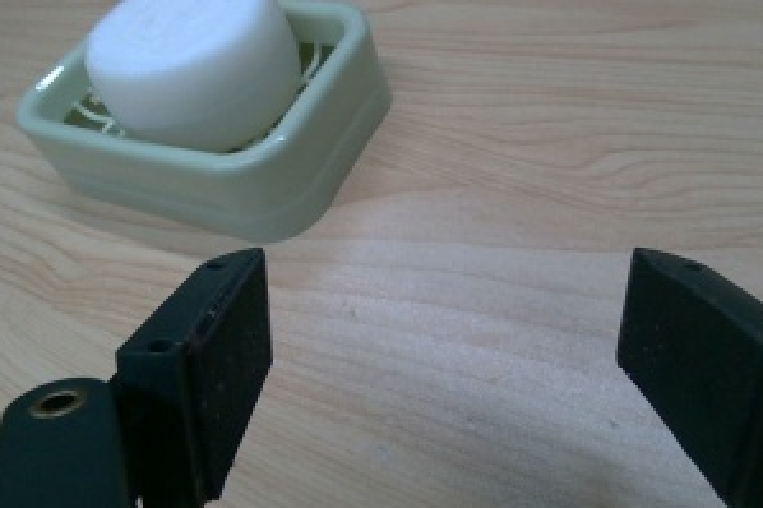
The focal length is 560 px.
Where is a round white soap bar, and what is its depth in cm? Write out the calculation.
Position in the image: (192, 49)
Endpoints: (111, 113), (281, 15)
Span in the image = √((281 - 111)² + (113 - 15)²) = 196 px
Actual span ≈ 6.1 cm
Distance from the camera = focal length · actual span / span in the image = 560 · 6.1 / 196 = 17.4 cm
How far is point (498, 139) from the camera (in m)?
0.188
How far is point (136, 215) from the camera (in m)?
0.202
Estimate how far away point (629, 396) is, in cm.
13.3
